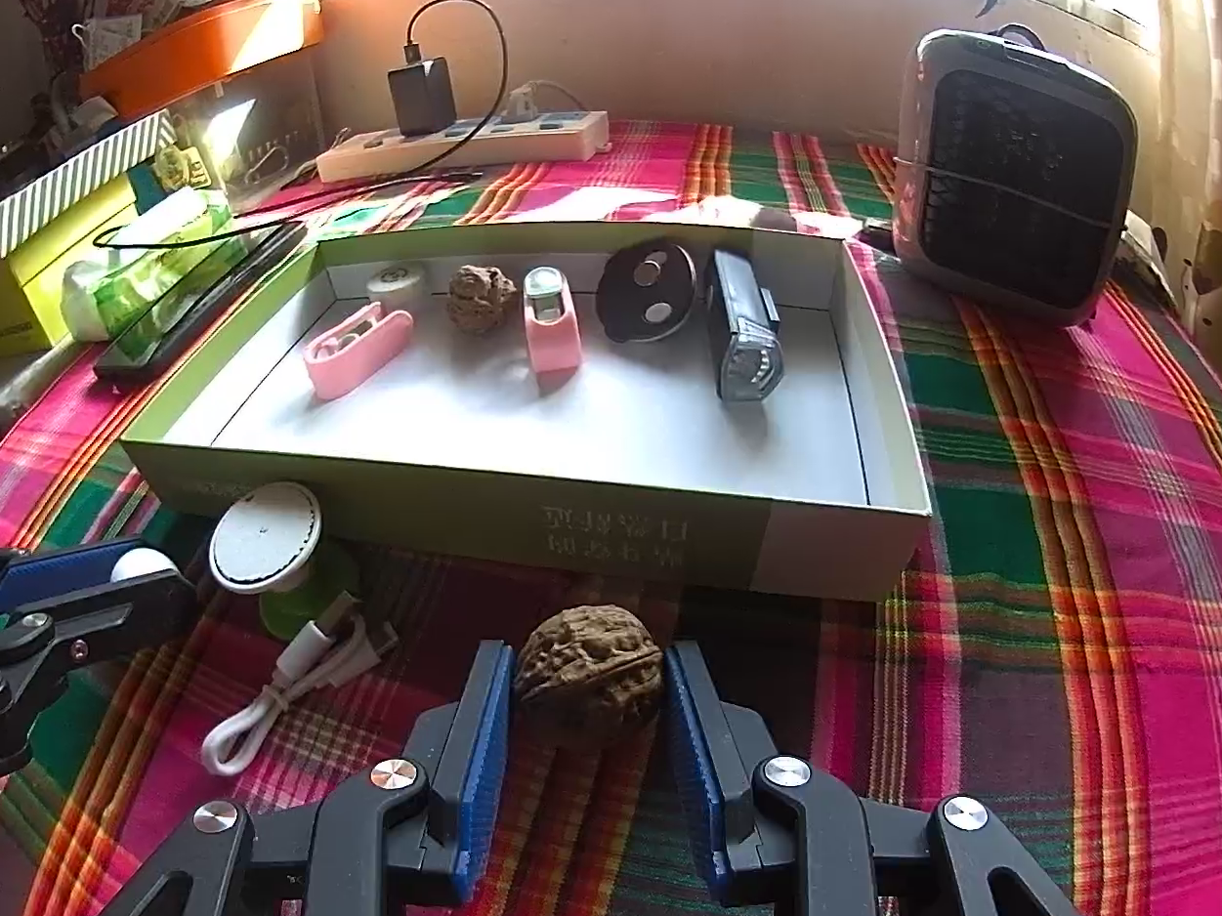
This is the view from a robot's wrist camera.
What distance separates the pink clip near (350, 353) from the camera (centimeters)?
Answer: 21.2 cm
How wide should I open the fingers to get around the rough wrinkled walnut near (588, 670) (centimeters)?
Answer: 2.8 cm
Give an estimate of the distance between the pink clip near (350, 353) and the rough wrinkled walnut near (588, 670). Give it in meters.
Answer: 0.164 m
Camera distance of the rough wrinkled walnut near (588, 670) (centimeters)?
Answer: 10.7 cm
